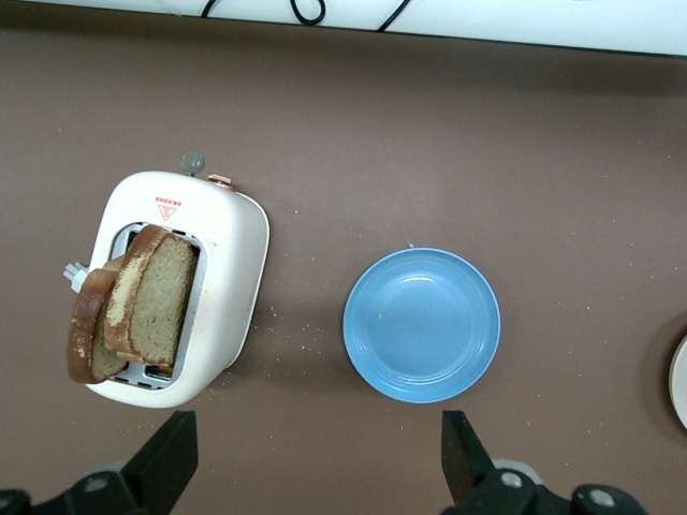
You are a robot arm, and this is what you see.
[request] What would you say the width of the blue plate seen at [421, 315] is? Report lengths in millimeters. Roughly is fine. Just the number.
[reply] 197
